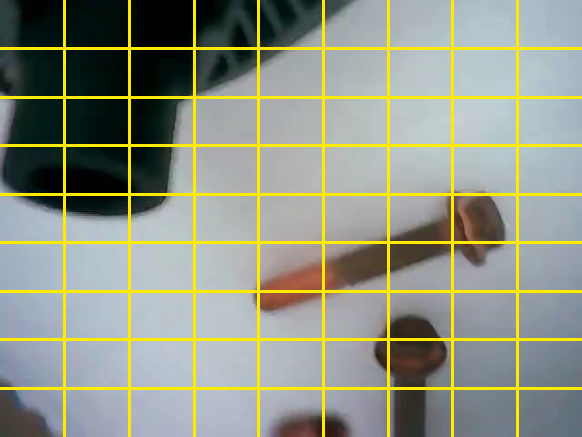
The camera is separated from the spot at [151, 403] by 20.9 cm.
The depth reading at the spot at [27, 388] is 19.8 cm.
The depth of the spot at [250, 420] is 21.4 cm.
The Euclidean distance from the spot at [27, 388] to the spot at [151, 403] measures 5.9 cm.
